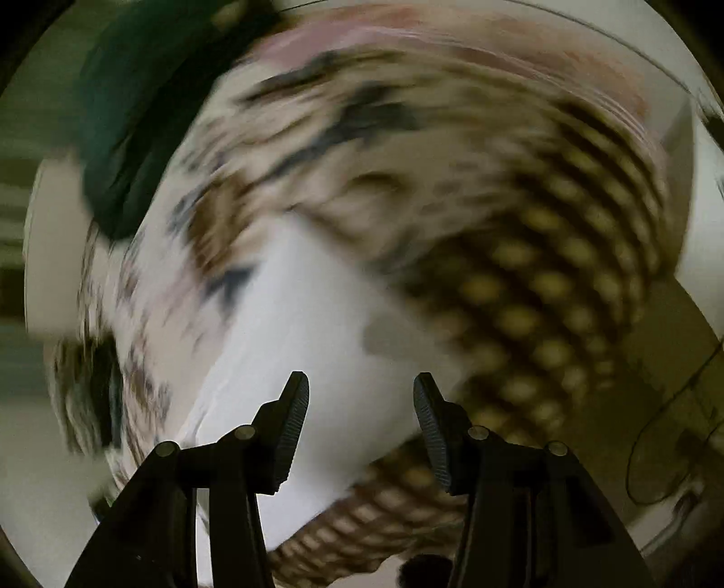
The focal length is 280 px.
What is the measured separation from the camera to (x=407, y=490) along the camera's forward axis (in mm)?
169

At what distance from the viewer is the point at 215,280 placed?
0.922 ft

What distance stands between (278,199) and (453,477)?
259 millimetres

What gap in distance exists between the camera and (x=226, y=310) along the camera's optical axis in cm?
26.7

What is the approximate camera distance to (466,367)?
0.163 metres

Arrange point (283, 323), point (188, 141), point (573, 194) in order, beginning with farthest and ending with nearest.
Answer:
point (188, 141) → point (283, 323) → point (573, 194)

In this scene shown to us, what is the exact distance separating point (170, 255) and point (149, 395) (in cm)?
25.9

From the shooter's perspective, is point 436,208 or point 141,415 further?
point 141,415

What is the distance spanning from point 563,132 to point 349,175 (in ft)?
0.582

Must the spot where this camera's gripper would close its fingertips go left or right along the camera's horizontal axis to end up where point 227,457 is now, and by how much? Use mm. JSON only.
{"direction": "left", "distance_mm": 40}

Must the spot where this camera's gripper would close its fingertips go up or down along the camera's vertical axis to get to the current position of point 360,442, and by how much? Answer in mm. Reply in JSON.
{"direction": "down", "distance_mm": 67}

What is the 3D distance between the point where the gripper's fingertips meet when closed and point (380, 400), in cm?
6.5

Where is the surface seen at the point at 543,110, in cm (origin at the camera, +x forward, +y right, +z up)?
(13.9, 14.0, 14.9)

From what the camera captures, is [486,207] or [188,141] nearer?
[486,207]

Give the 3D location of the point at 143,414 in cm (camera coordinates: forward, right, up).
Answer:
(39.7, -43.9, -22.2)

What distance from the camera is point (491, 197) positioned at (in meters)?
0.160

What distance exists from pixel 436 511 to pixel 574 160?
27.4cm

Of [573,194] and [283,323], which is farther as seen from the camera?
[283,323]

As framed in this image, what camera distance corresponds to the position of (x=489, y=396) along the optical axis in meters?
0.155

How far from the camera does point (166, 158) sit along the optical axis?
0.393 metres

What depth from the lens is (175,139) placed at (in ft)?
1.249

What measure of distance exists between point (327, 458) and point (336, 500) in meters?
0.043

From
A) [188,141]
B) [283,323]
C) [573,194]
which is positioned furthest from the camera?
[188,141]

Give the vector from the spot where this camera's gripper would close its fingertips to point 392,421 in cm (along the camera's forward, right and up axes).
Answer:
(5.1, 2.1, -4.5)

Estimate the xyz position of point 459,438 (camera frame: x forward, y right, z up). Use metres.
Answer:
(0.075, 0.030, -0.041)

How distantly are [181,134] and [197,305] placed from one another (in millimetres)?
379

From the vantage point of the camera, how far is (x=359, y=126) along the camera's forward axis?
211 millimetres
